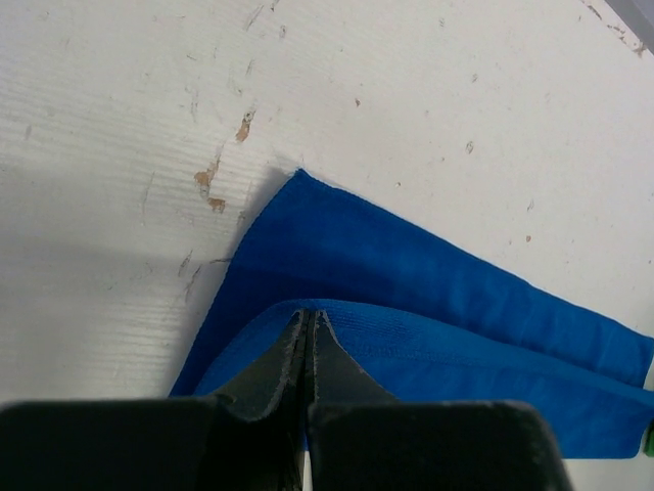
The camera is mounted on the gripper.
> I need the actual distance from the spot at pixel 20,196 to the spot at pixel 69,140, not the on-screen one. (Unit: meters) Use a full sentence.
The 3D distance between the spot at pixel 20,196 and the spot at pixel 69,140 comes to 0.029 m.
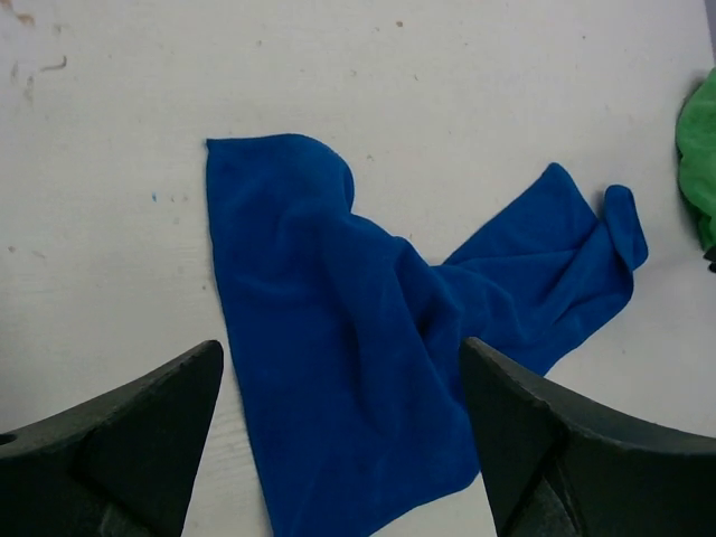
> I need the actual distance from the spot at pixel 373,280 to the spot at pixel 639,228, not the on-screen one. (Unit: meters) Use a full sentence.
The 3D distance between the spot at pixel 373,280 and the spot at pixel 639,228 comes to 0.343 m.
